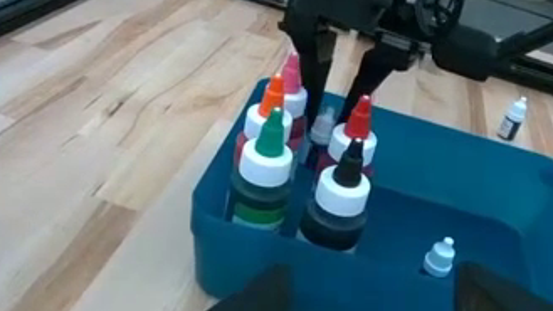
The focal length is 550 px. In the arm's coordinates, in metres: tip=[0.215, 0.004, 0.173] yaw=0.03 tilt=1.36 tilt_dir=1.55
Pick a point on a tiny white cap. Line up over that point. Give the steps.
Tiny white cap: at (437, 263)
Spot straight below the gripper: below the image
Gap right in the image ~ 0.096 m
Gap up in the image ~ 0.191 m
Image right, in the arm's axes = (cos(yaw), sin(yaw)) = (cos(0.03), sin(0.03)) = (1.000, 0.030)
Image up, in the arm's axes = (-sin(yaw), cos(yaw)) = (-0.030, 1.000)
Move = gap right * image right + gap up * image up = 0.096 * (1.000, 0.030) + 0.191 * (-0.030, 1.000) = (0.090, 0.194) m
New position = tip + move = (0.215, 0.004) + (0.090, 0.194) = (0.305, 0.198) m
Distance to move = sqrt(0.090**2 + 0.194**2) = 0.214 m
Lined up before moving (within 0.02 m)? 0.214 >= 0.02, so no
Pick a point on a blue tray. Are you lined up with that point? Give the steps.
Blue tray: at (495, 200)
Spot straight below the gripper: below the image
Gap right in the image ~ 0.172 m
Gap up in the image ~ 0.308 m
Image right, in the arm's axes = (cos(yaw), sin(yaw)) = (cos(0.03), sin(0.03)) = (1.000, 0.030)
Image up, in the arm's axes = (-sin(yaw), cos(yaw)) = (-0.030, 1.000)
Move = gap right * image right + gap up * image up = 0.172 * (1.000, 0.030) + 0.308 * (-0.030, 1.000) = (0.163, 0.313) m
New position = tip + move = (0.215, 0.004) + (0.163, 0.313) = (0.378, 0.317) m
Distance to move = sqrt(0.163**2 + 0.313**2) = 0.353 m
Lined up (within 0.02 m)? 0.353 >= 0.02, so no
